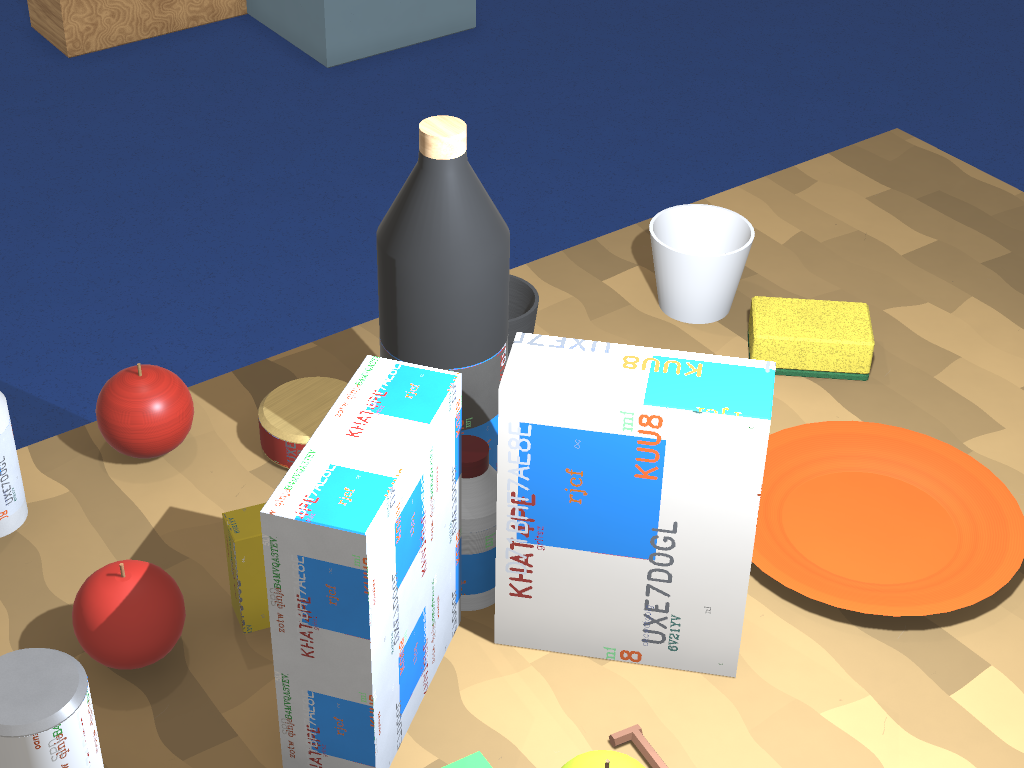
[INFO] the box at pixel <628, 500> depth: 1.0m
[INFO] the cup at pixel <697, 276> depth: 1.4m
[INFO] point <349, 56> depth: 3.3m
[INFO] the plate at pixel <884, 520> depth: 1.2m
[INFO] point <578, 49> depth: 3.4m
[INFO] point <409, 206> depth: 1.1m
